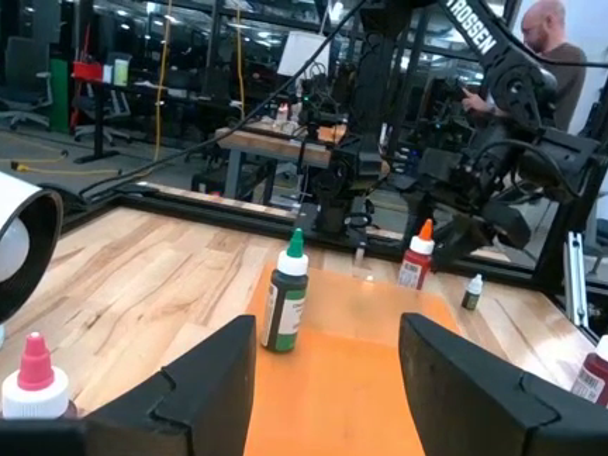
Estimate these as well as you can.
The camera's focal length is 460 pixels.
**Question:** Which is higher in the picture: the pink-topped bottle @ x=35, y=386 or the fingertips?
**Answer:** the fingertips

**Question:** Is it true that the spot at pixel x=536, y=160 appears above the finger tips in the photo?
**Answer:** yes

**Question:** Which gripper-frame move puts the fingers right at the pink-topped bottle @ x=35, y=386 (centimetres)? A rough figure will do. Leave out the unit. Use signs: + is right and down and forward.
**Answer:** -13, 7, 8

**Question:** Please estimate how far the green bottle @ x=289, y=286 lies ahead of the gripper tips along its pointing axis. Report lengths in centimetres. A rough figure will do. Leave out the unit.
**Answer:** 29

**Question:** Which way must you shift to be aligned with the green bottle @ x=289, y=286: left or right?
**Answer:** left

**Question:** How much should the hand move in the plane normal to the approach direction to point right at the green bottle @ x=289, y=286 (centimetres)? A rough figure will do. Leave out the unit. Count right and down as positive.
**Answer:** -1, 11

